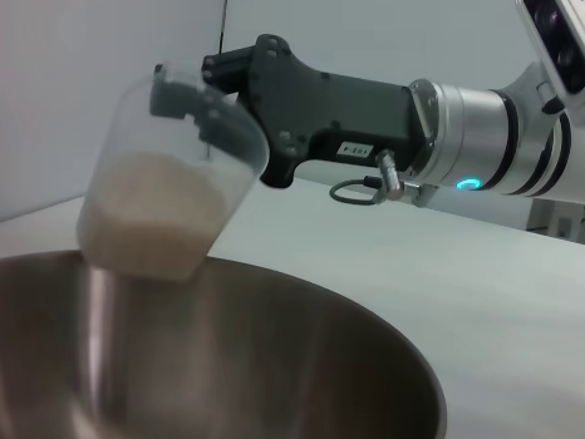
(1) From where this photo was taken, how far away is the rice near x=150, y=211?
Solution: It's roughly 14.2 in from the lens.
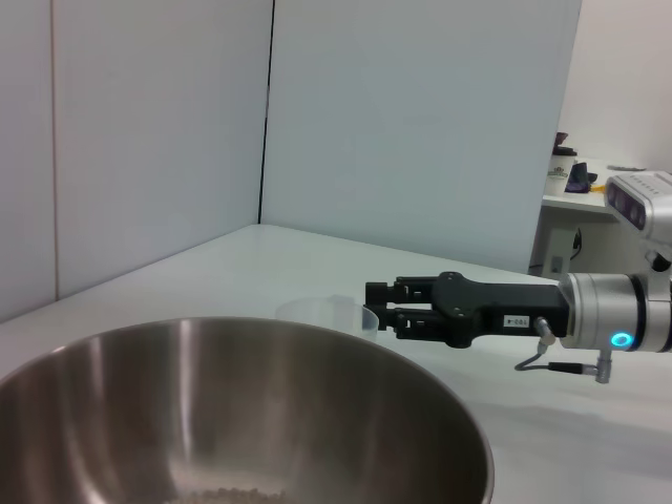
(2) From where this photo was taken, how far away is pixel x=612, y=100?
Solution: It's roughly 98.7 in from the lens.
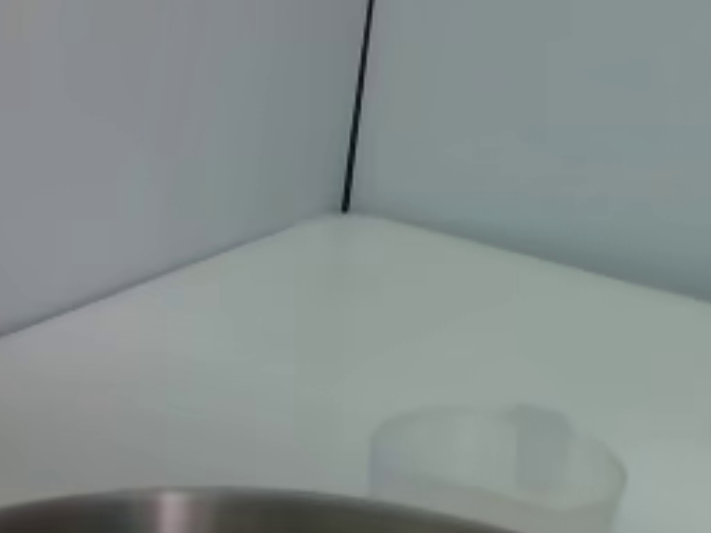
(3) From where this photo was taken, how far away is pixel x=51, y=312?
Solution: It's roughly 29.2 in from the lens.
